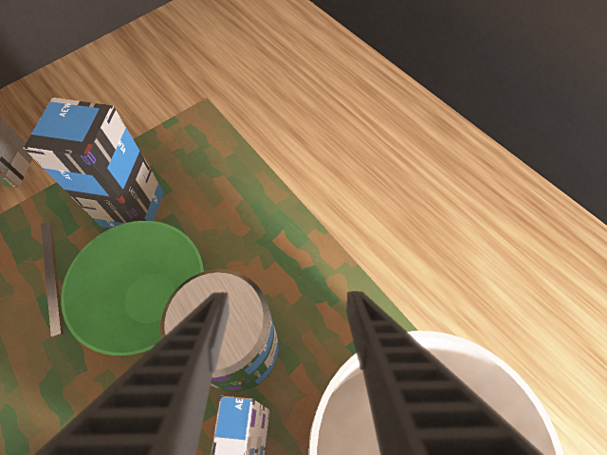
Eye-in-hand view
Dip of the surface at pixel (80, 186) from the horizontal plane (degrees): 90 deg
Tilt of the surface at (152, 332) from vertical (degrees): 40 deg
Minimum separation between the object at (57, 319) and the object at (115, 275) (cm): 4 cm
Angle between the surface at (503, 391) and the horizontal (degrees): 90 deg
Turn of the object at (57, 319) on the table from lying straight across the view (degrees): 70 deg
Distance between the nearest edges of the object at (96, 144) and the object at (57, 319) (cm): 5 cm
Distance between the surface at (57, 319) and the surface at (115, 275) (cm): 6 cm
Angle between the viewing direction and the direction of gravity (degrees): 26 deg
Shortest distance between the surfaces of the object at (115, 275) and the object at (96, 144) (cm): 1 cm
